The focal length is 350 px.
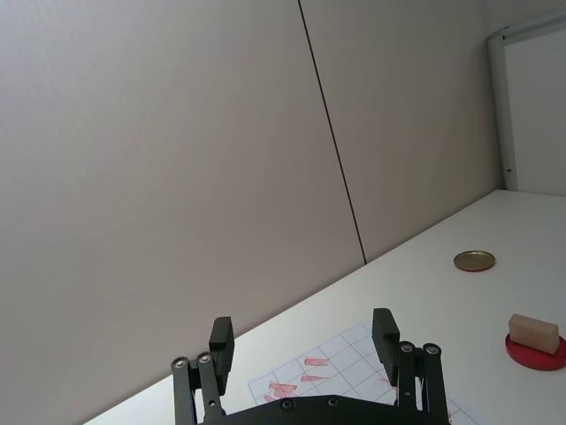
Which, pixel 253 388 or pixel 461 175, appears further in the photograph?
pixel 461 175

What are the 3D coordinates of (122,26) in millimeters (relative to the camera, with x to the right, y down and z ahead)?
(-215, -240, 458)

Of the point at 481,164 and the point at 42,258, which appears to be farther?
the point at 481,164

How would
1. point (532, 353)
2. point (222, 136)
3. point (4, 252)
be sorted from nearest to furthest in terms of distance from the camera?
point (532, 353), point (4, 252), point (222, 136)

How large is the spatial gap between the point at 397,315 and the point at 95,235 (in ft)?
1.48

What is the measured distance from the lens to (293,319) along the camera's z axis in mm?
585

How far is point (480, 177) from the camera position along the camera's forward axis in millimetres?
837

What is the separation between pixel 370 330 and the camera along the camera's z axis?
1.677ft

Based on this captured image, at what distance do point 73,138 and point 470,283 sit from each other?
24.28 inches

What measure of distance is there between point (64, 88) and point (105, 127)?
0.07 metres

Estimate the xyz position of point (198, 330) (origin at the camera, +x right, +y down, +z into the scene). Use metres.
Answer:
(-0.137, 0.197, 0.555)

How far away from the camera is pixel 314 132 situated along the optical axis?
612 millimetres

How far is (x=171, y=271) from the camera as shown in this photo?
52.6 cm

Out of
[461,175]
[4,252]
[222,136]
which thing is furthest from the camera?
[461,175]

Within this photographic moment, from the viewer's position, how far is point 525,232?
653 mm

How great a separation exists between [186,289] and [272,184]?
0.714ft

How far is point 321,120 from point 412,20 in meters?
0.29

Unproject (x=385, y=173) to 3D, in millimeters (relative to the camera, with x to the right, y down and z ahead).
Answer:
(201, -68, 697)

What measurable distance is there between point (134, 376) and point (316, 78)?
0.56m

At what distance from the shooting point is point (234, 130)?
1.789ft

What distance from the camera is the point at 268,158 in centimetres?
57.7

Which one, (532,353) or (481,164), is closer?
(532,353)

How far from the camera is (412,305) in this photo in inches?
21.28
